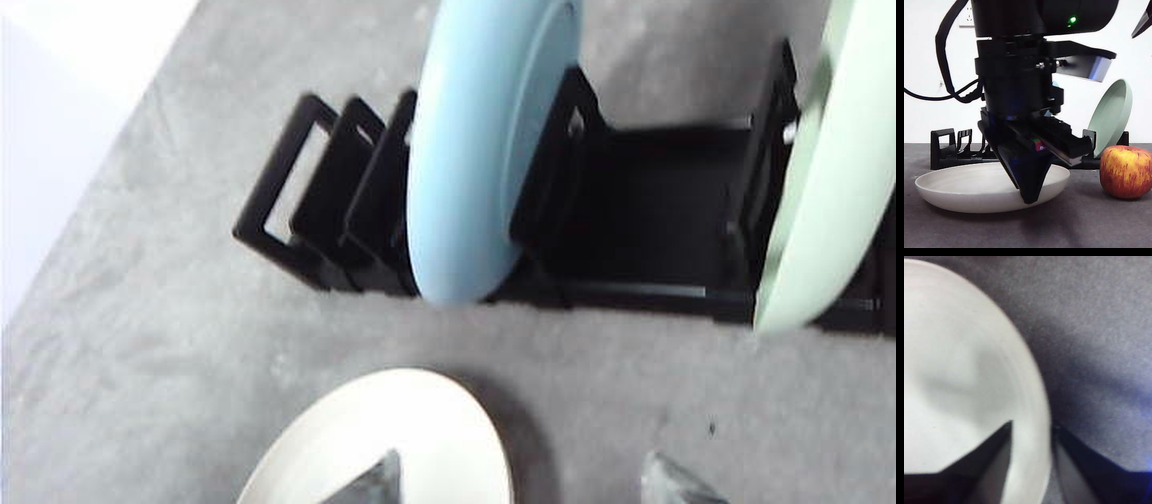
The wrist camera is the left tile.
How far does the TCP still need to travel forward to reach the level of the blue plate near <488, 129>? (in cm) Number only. 17.9
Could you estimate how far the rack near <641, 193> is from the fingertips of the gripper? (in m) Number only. 0.313
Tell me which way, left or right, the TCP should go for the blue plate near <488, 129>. left
